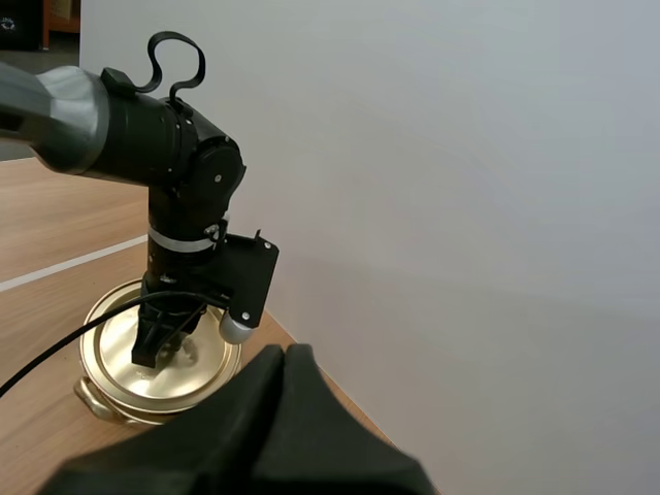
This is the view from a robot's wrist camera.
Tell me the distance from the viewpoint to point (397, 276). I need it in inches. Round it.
19 in.
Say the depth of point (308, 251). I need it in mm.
557 mm.
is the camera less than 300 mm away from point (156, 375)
No.
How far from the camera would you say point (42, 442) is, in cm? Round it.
40 cm.
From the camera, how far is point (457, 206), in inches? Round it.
16 in.
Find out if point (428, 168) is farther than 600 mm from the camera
No.
